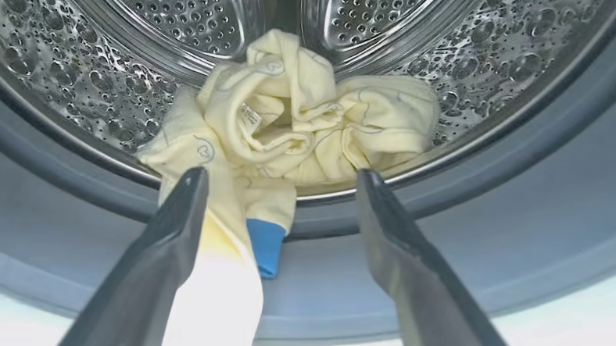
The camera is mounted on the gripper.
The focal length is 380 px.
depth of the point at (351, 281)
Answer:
0.212 m.
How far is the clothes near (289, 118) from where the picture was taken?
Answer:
0.258 m.
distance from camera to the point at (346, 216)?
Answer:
0.246 m.
